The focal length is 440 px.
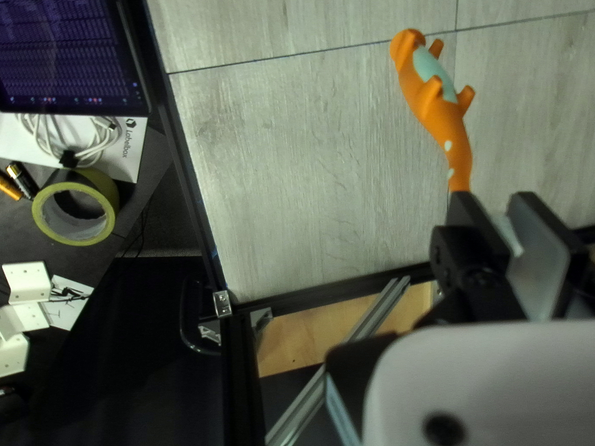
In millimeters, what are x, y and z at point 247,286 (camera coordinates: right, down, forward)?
(-66, 84, 596)

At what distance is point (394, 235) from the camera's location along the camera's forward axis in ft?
1.954

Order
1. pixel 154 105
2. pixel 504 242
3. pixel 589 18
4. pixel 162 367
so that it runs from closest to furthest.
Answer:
pixel 504 242, pixel 154 105, pixel 589 18, pixel 162 367

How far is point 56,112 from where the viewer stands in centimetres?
49.8

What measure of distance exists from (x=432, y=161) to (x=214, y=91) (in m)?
0.272

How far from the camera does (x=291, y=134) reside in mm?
501

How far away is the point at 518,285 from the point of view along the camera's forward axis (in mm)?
138

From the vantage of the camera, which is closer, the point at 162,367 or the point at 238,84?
the point at 238,84

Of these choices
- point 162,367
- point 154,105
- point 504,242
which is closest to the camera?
point 504,242

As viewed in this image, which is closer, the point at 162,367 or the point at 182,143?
the point at 182,143

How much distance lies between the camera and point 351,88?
48.6cm

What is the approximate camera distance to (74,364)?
1099mm

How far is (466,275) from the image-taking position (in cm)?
11.7

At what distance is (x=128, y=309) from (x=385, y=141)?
3.279 feet

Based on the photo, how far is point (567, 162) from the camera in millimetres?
582

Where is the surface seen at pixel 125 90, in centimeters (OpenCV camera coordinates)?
(-16.7, -12.9, 44.5)

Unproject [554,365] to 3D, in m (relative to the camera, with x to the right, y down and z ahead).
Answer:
(0.044, 0.024, 0.074)

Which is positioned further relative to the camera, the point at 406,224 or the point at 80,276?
the point at 80,276

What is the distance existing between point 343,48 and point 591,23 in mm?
291

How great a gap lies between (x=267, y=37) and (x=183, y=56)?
0.277 ft

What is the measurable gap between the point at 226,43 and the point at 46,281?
48.6cm

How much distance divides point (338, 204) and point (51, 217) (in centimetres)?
38.9

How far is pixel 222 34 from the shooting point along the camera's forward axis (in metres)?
0.439
